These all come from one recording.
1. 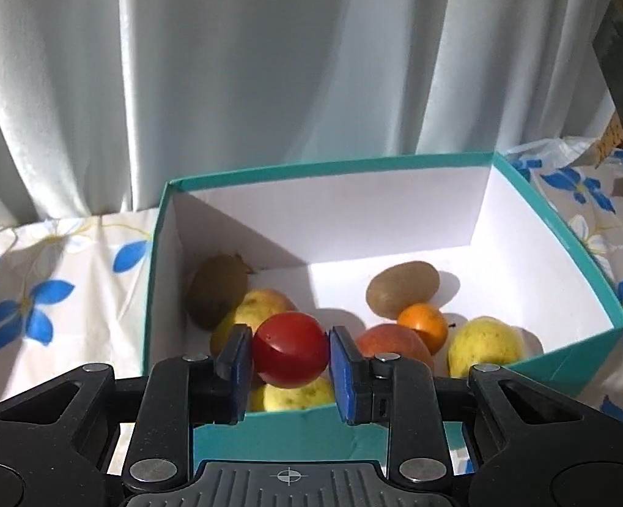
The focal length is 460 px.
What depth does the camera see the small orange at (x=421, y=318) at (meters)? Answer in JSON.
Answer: {"estimate_m": 0.330}
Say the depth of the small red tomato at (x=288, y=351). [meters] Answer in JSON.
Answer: {"estimate_m": 0.139}
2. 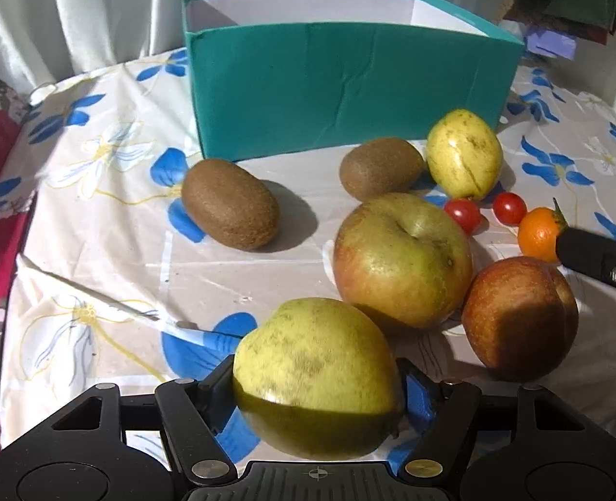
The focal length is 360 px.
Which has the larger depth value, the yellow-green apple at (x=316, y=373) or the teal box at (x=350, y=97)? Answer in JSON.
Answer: {"estimate": "teal box"}
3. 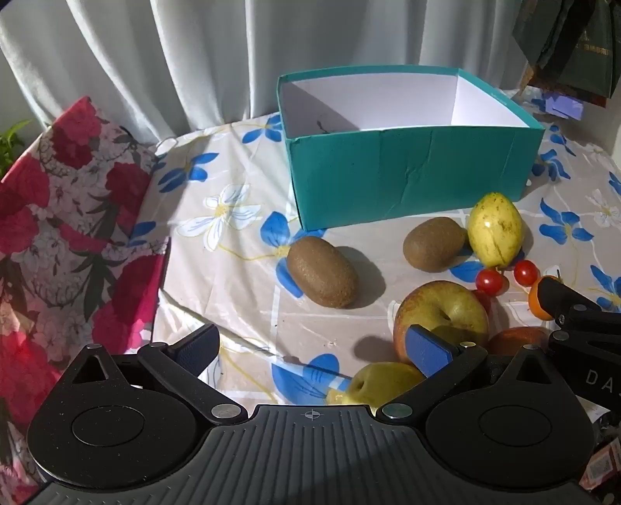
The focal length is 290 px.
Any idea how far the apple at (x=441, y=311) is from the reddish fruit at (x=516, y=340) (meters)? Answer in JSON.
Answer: {"estimate_m": 0.063}
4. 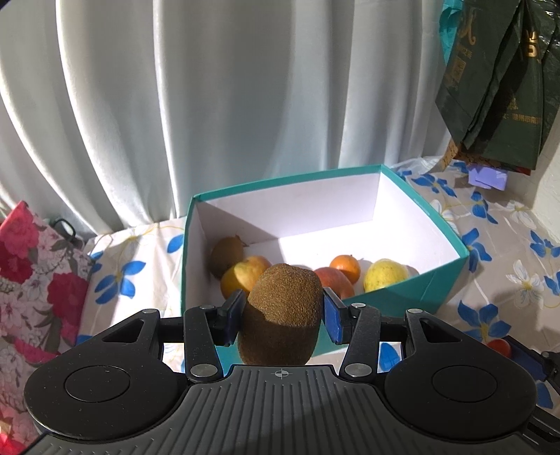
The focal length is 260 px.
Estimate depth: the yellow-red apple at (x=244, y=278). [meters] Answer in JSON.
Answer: {"estimate_m": 0.281}
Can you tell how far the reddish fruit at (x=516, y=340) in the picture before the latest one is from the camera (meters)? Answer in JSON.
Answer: {"estimate_m": 0.156}
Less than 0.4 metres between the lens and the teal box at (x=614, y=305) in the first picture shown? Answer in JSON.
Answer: {"estimate": true}
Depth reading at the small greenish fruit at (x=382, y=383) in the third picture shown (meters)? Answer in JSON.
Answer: {"estimate_m": 0.154}
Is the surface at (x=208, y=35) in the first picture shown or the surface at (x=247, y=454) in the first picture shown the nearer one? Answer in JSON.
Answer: {"estimate": "surface at (x=247, y=454) in the first picture shown"}
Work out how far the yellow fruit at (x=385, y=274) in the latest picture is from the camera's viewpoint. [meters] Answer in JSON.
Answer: {"estimate_m": 0.274}
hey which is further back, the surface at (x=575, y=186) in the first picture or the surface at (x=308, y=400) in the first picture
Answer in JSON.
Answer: {"estimate": "surface at (x=575, y=186) in the first picture"}
